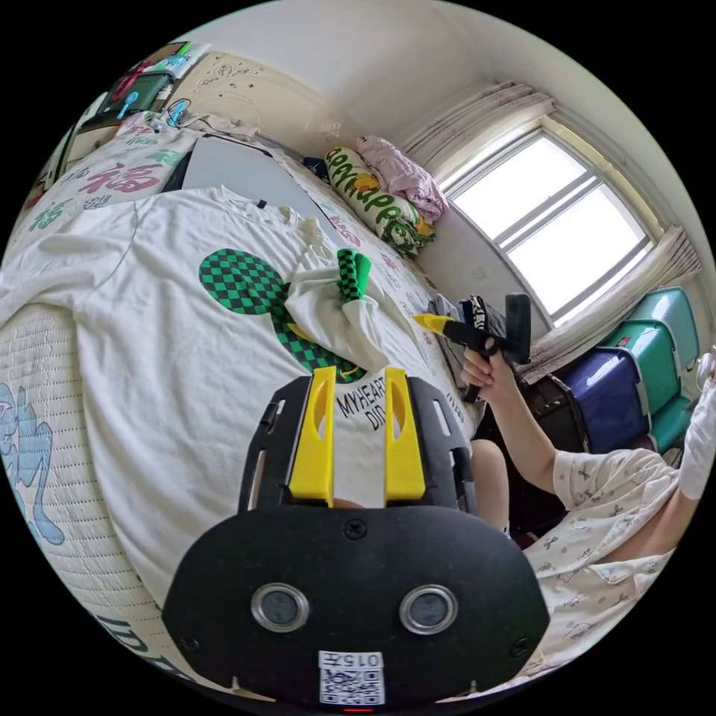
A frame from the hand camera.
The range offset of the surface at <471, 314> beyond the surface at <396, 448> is 76 cm.
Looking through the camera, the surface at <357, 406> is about 31 cm away.
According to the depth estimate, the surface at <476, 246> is 147 cm from the camera.
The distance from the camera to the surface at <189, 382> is 17 cm.
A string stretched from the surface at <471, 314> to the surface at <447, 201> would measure 151 cm.
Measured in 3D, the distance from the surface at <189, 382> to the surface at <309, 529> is 20 cm.
